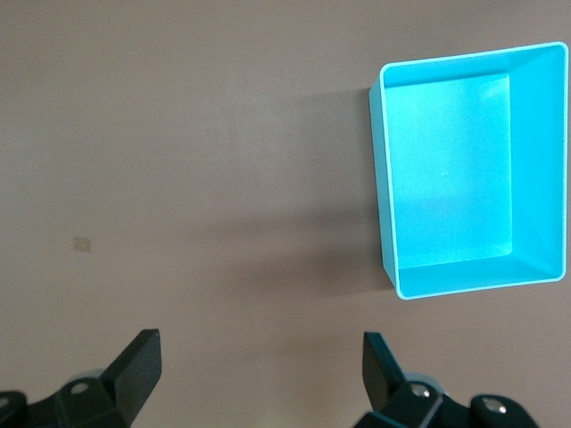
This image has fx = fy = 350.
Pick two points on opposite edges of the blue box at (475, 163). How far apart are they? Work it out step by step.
Real span ≈ 32.6 cm
Edge pixels: (467, 55), (486, 288)
Apparent span = √((486 − 467)² + (288 − 55)²) = 234 px
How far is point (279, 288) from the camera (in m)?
0.58
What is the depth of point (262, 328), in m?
0.59
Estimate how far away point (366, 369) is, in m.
0.14
